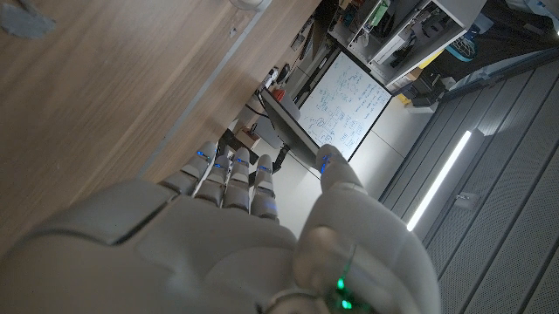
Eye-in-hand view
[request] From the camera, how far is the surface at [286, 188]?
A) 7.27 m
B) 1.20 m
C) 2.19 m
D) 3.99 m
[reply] C
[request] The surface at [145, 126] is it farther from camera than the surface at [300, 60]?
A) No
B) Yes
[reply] A
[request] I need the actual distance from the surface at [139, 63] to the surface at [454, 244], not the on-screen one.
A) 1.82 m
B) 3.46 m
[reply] A
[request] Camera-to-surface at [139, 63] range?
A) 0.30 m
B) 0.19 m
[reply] B
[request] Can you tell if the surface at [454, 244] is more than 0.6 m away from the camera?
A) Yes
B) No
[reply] A
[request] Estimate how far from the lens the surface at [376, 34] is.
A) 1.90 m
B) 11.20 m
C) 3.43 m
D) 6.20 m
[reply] A
